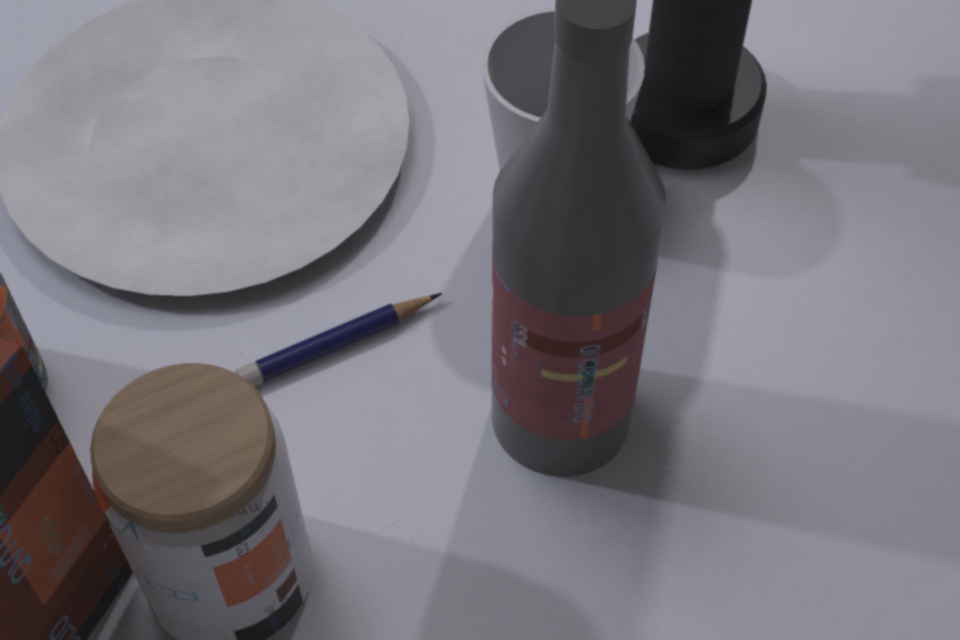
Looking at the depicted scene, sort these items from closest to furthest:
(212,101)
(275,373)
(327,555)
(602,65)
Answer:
(602,65), (327,555), (275,373), (212,101)

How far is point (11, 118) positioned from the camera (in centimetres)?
87.5

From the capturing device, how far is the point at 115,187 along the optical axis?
2.816 feet

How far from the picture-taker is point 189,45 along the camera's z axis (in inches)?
36.29

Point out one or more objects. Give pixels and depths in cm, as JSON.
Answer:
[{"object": "plate", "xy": [202, 143], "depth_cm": 87.8}, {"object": "marker", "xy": [330, 340], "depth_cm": 78.5}]

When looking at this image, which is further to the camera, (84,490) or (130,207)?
(130,207)

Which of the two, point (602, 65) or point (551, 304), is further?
point (551, 304)

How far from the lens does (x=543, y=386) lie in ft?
2.229

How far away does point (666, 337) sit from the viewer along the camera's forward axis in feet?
2.625

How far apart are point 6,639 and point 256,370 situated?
0.207 meters

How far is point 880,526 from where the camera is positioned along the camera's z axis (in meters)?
0.733

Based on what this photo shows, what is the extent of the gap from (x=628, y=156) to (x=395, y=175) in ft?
0.957

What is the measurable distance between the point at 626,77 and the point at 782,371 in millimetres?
290

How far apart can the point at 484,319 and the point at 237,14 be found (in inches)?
11.22

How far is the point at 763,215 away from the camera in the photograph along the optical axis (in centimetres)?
84.9

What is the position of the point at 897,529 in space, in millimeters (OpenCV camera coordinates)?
(216, 108, 732)

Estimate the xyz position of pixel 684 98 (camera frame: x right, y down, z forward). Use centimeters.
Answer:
(12.2, -13.2, 84.3)

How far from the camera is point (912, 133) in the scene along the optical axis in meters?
0.886
